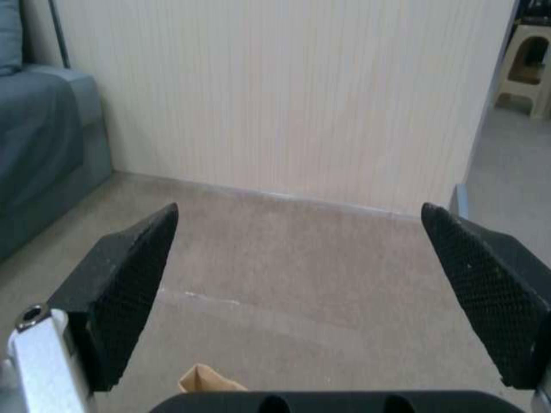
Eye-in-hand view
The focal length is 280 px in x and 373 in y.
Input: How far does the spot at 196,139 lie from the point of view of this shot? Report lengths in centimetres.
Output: 98 cm.
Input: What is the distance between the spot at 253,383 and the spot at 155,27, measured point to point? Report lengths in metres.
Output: 0.80 m.
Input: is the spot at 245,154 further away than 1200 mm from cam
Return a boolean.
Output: False
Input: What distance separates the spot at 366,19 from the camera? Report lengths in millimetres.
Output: 735 mm.
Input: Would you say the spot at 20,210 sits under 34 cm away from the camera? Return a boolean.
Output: False
